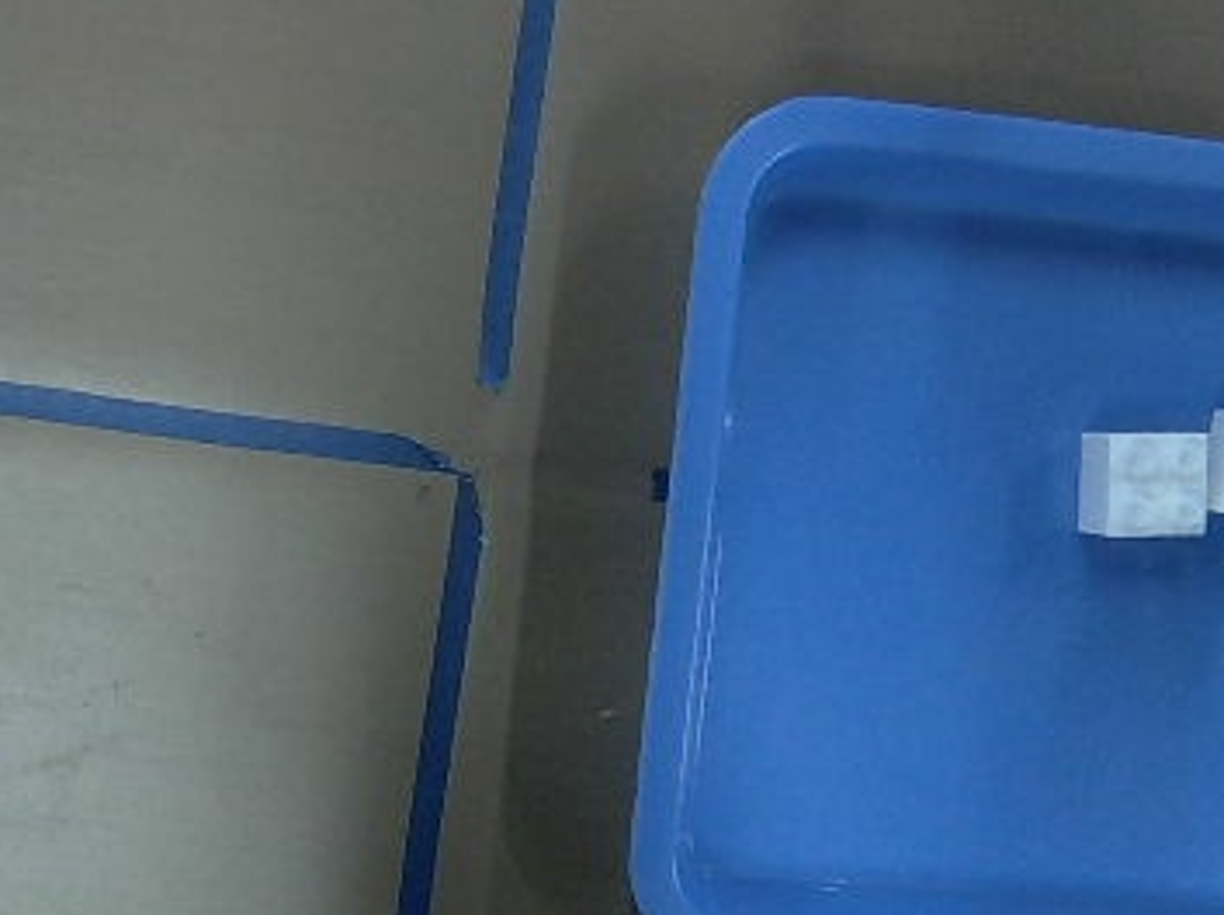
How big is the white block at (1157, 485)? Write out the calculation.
Physical size ≈ 3.6 cm
Edge pixels: (1080, 485), (1204, 485)
Size in the image = 1204 − 1080 = 124 px
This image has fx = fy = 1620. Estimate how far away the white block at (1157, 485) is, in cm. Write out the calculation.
Depth = focal length × physical size / size in the image = 1620 × 3.6 / 124 = 47.0 cm
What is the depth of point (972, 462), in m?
0.49
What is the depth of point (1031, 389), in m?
0.49
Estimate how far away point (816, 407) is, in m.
0.49
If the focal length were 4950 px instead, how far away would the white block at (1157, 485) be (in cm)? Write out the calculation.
Depth = focal length × physical size / size in the image = 4950 × 3.6 / 124 = 143.7 cm
